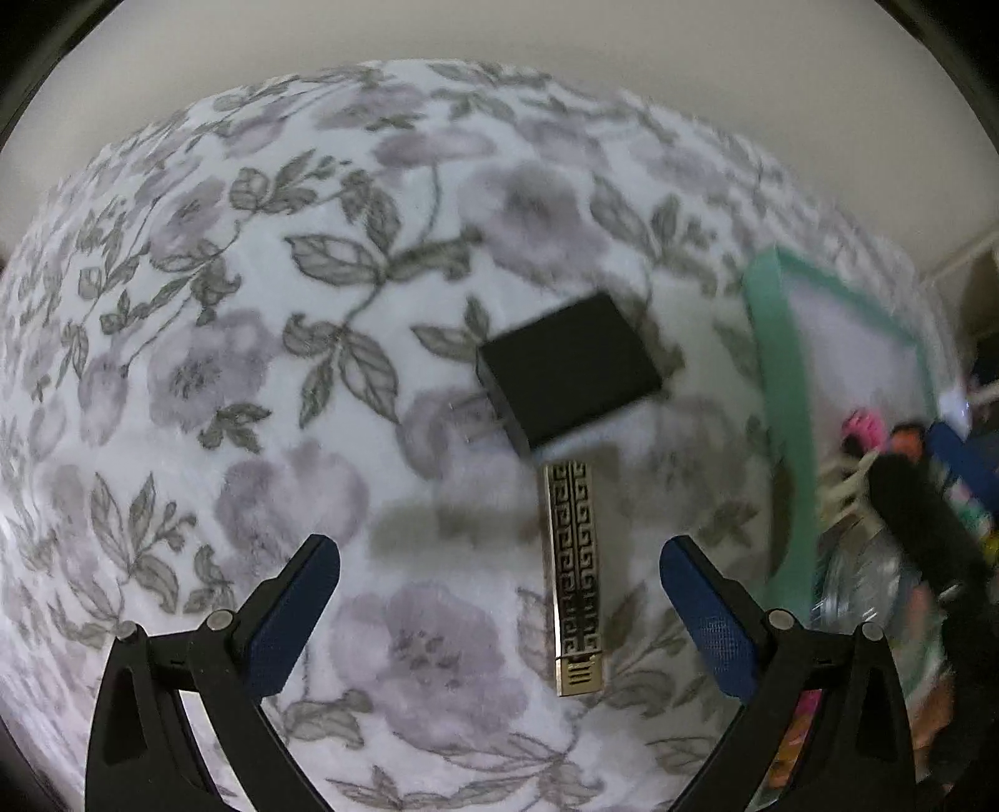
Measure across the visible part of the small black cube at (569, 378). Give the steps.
Actual size ≈ 3.7 cm
Endpoints: (539, 318), (591, 421)
Size in pixels = sqrt((591 - 539)^2 + (421 - 318)^2) = 115 px
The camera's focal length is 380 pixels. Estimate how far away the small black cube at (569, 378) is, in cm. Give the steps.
Depth = focal length * actual size / size in pixels = 380 * 3.7 / 115 = 12.2 cm
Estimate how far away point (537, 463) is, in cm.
13.8
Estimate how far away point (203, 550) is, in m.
0.12
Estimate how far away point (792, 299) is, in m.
0.17
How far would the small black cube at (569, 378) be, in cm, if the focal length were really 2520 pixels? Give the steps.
Depth = focal length * actual size / size in pixels = 2520 * 3.7 / 115 = 81.1 cm
